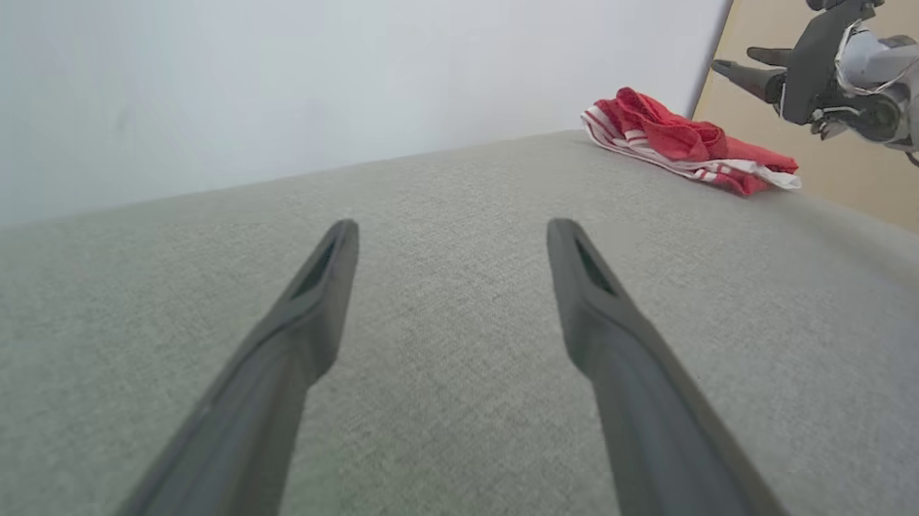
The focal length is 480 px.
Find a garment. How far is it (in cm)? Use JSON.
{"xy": [682, 141], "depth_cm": 45.4}
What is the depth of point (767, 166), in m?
0.433
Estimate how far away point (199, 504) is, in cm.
5.3
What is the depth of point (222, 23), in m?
0.404
